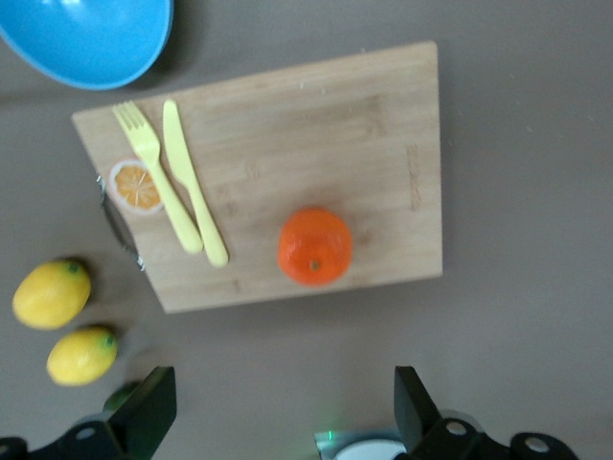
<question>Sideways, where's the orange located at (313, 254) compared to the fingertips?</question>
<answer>right: 1.4 cm</answer>
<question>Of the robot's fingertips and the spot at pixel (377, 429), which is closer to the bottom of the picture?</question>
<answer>the spot at pixel (377, 429)</answer>
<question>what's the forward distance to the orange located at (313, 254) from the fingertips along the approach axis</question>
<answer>17.4 cm</answer>
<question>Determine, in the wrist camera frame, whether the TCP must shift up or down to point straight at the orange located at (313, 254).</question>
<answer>up</answer>
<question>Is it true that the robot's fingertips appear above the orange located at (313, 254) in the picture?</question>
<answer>no</answer>
